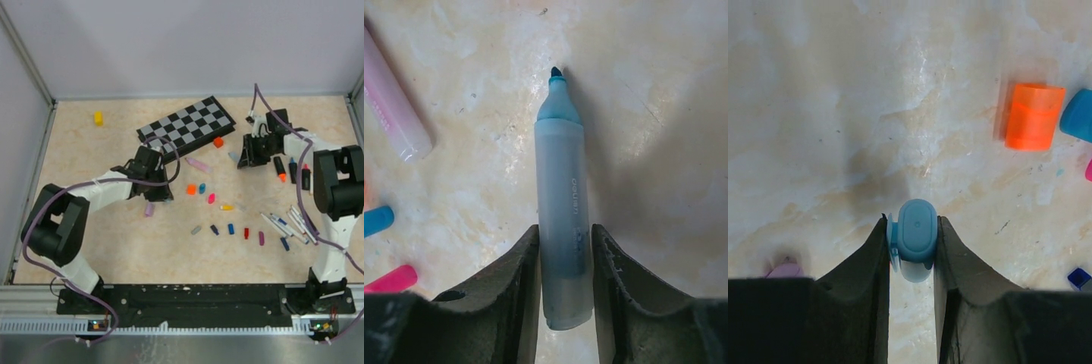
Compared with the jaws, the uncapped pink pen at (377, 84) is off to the left.
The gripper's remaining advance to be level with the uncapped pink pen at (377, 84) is 2.9 in.
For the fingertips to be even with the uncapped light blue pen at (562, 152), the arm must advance 0.3 in.
